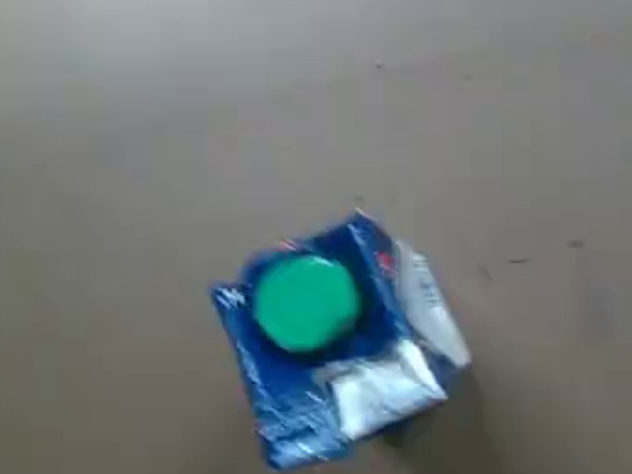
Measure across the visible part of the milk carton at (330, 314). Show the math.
True span ≈ 7.2 cm
Endpoints: (300, 240), (378, 432)
Span in the image = sqrt((378 - 300)^2 + (432 - 240)^2) = 207 px
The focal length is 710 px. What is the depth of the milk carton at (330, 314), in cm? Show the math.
Depth = focal length * true span / span in the image = 710 * 7.2 / 207 = 24.7 cm
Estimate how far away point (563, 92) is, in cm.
43.0
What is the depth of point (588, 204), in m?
0.421
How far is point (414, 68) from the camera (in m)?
0.445
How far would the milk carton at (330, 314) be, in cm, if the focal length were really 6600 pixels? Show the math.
Depth = focal length * true span / span in the image = 6600 * 7.2 / 207 = 229.6 cm
